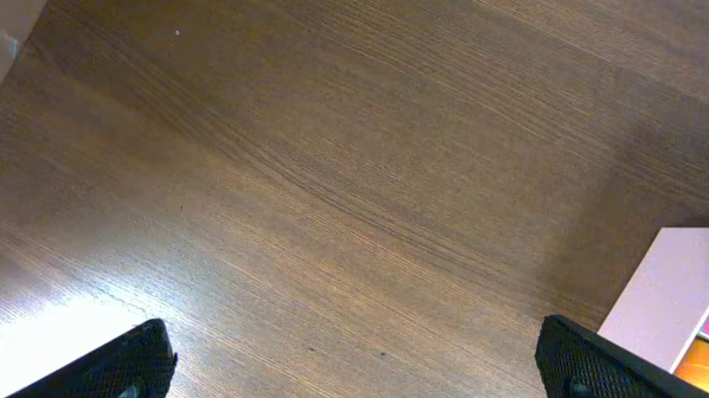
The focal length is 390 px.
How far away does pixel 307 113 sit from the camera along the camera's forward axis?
425 mm

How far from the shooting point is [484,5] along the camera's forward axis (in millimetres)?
418

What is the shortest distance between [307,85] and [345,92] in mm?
43

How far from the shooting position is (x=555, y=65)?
0.41 meters

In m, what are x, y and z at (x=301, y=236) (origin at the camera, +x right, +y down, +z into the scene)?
(-0.056, 0.040, 0.414)

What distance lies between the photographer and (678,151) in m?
0.39

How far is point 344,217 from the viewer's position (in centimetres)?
41.1

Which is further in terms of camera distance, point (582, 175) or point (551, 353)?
point (582, 175)

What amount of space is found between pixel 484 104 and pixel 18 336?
57.8 centimetres

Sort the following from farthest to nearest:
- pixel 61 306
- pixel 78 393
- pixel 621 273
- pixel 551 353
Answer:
pixel 61 306, pixel 621 273, pixel 551 353, pixel 78 393

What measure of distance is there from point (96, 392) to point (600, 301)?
1.424 ft

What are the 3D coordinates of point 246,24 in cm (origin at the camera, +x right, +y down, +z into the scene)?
(-12.4, -20.0, 44.1)

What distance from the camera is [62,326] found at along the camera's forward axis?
431 mm

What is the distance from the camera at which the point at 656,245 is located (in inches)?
14.71

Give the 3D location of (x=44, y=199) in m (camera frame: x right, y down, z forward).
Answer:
(-0.358, 0.001, 0.446)

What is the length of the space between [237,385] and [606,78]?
507 millimetres

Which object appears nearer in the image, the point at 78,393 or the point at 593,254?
the point at 78,393

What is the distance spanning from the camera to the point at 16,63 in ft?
1.52

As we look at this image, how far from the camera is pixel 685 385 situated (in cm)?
6.0

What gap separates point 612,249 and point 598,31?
231 millimetres

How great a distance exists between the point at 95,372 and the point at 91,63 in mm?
504

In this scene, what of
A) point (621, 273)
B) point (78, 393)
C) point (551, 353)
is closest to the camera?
point (78, 393)

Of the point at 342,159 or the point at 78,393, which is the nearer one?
the point at 78,393
